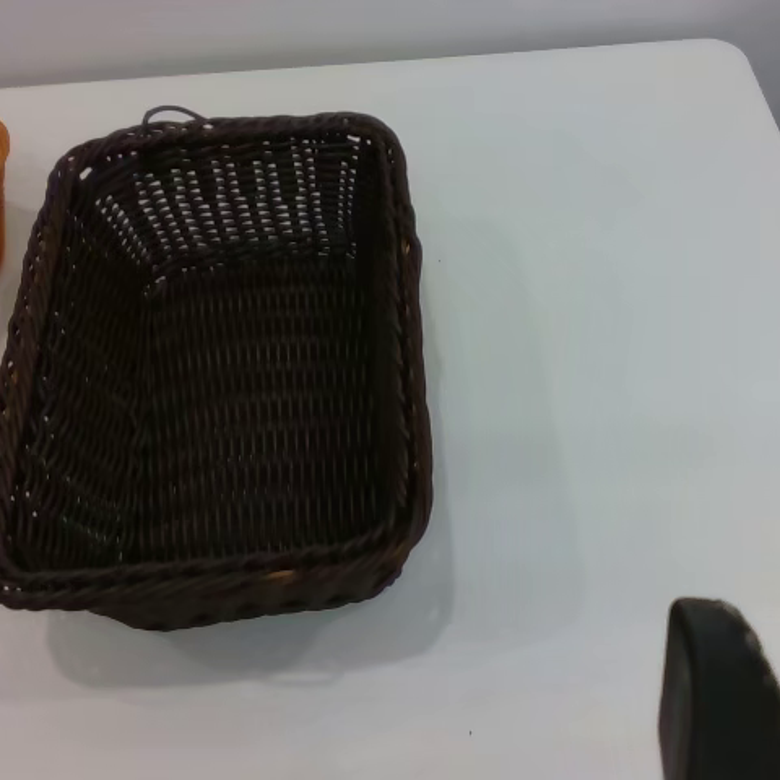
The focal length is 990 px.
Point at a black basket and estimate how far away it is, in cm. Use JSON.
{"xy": [207, 374], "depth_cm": 59.3}
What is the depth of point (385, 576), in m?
0.44
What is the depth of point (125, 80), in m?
0.79
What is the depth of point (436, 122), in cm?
73.1
